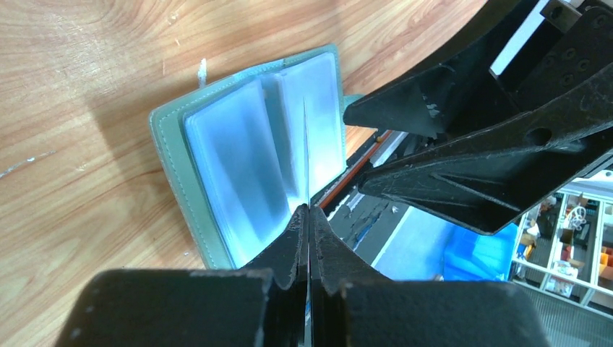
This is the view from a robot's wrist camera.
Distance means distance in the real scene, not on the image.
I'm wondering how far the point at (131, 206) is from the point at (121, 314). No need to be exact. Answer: approx. 128 mm
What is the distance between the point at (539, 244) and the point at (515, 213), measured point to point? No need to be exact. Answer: approx. 4713 mm
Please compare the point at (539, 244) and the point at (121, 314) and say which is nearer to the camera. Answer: the point at (121, 314)
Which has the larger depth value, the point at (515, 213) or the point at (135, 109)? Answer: the point at (515, 213)
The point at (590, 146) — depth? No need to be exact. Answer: approx. 127 mm
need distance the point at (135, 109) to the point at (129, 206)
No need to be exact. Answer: approx. 44 mm
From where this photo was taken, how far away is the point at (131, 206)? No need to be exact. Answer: approx. 142 mm
